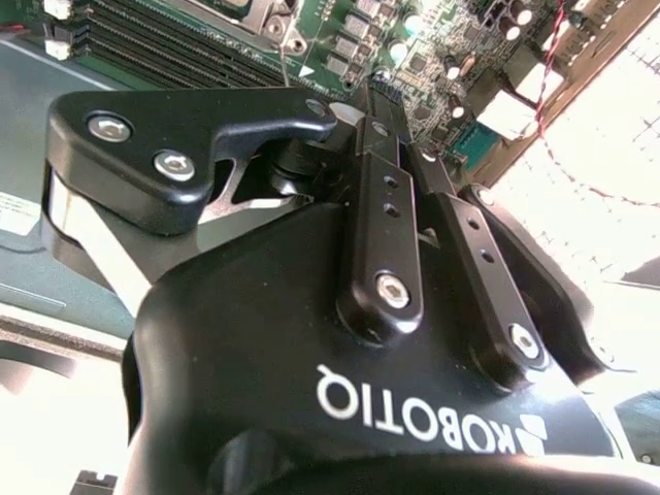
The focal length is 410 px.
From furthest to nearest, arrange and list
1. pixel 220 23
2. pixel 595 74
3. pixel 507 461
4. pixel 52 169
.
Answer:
pixel 220 23, pixel 595 74, pixel 52 169, pixel 507 461

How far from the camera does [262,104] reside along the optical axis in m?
0.097

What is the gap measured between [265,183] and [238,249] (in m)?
0.044

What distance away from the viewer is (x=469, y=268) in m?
0.079

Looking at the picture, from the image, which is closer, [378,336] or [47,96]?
[378,336]

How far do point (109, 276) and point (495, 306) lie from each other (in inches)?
2.67

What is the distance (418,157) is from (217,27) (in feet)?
0.470

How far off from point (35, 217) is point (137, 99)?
0.110 m

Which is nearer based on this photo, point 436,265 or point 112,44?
point 436,265

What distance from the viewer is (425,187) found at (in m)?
0.105

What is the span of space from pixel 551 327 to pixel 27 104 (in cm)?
23.1

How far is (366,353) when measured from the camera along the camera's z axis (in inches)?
2.39

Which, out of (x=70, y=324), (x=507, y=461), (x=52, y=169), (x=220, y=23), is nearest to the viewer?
(x=507, y=461)

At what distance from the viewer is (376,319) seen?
0.060 meters

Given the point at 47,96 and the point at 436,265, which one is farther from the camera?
the point at 47,96

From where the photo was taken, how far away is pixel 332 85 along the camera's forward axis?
0.218m

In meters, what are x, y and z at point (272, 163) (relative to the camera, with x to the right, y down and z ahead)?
(-0.015, -0.021, 0.106)

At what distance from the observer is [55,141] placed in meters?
0.067

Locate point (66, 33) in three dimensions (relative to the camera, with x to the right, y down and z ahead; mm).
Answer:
(-124, -101, 191)

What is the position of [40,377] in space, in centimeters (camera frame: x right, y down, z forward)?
(-22.8, 10.4, 32.0)

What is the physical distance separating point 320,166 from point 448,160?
0.156m

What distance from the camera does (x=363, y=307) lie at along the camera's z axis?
0.060m

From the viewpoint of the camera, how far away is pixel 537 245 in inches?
4.13
